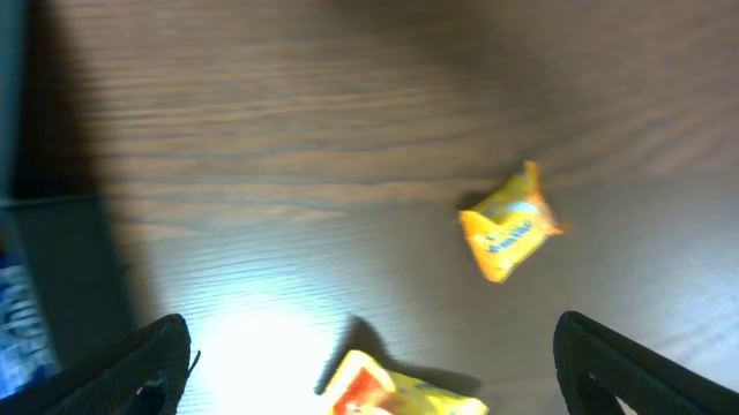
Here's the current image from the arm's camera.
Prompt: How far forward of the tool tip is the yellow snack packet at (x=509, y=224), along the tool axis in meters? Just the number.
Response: 0.168

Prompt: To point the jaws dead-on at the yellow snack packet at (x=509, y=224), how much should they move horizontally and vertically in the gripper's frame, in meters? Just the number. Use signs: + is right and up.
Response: (+0.102, -0.052)

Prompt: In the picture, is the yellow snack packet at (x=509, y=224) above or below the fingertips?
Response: above

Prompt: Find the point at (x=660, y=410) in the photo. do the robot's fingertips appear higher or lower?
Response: higher

